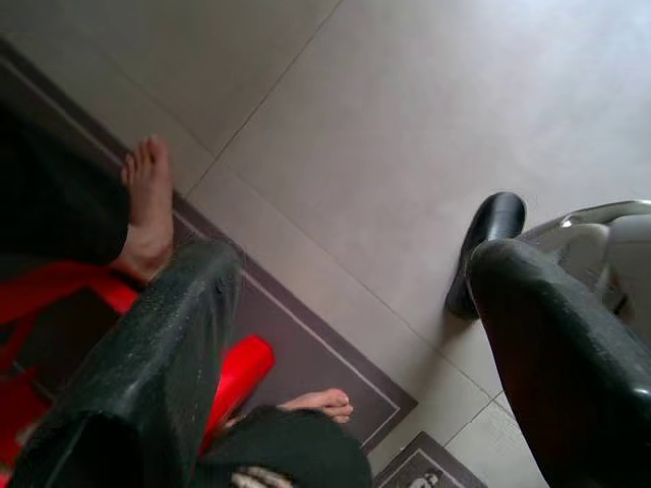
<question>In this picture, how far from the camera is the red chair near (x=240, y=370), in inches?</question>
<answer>Roughly 23.6 in.</answer>
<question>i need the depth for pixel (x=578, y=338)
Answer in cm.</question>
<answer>The camera is 6.2 cm from pixel (x=578, y=338).</answer>
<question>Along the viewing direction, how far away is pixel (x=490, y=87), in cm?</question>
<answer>Roughly 59.7 cm.</answer>
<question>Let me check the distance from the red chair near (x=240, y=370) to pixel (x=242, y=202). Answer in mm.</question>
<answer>263 mm or so.</answer>
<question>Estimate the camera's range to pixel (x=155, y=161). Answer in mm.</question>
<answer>It's about 630 mm away.</answer>
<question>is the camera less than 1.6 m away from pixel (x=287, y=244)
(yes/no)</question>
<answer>yes</answer>
